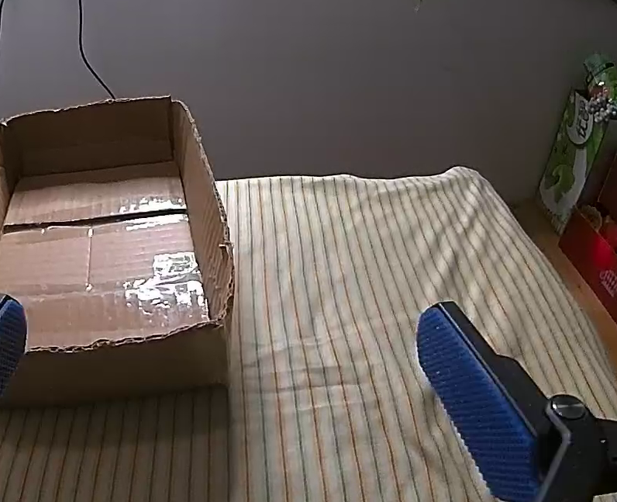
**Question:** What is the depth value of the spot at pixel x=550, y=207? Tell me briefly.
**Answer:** The estimated depth of the spot at pixel x=550, y=207 from the camera is 32.8 inches.

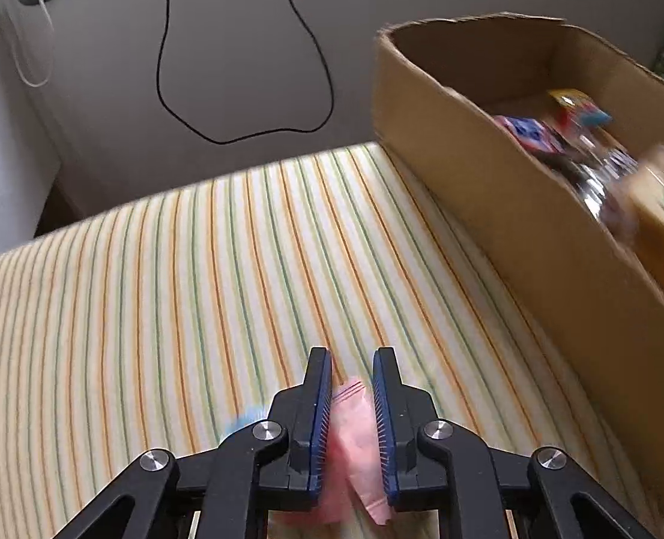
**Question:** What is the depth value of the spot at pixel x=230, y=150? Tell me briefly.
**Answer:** The estimated depth of the spot at pixel x=230, y=150 from the camera is 19.5 inches.

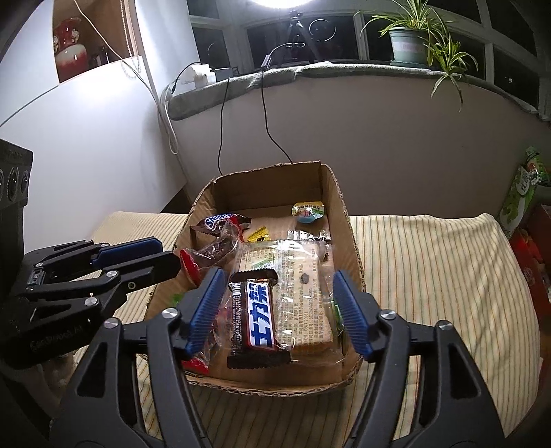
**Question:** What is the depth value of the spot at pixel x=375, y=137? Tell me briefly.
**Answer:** The estimated depth of the spot at pixel x=375, y=137 from the camera is 18.3 inches.

